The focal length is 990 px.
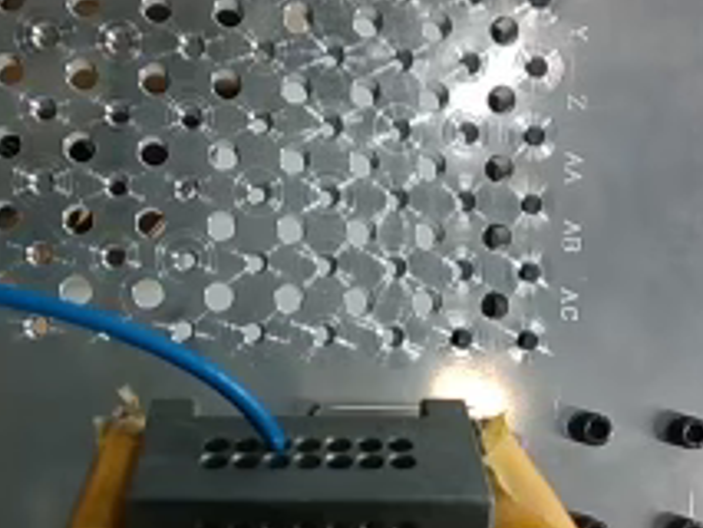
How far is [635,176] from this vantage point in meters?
0.302

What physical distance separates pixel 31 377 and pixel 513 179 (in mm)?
149

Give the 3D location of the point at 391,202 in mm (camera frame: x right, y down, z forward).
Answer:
(11, -17, 287)

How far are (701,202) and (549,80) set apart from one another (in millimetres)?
59

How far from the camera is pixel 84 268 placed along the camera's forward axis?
272mm

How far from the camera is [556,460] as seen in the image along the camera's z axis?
29.3 cm

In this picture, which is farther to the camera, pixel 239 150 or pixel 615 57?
pixel 615 57

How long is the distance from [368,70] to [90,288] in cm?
10.0

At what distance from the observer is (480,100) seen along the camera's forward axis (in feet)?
0.966

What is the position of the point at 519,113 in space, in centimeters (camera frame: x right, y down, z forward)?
(4.9, -4.4, 29.7)

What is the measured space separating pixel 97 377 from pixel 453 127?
0.409 feet

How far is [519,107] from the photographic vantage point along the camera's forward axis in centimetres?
29.7

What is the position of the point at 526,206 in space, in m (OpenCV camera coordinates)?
(0.051, -0.017, 0.298)

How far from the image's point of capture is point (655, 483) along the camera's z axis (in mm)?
298

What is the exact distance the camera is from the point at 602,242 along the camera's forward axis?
0.981ft

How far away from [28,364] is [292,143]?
0.316ft

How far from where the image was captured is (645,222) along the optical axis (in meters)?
0.302

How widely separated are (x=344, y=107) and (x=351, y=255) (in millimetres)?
42

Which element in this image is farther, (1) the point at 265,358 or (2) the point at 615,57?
(2) the point at 615,57

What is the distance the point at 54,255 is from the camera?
270 millimetres
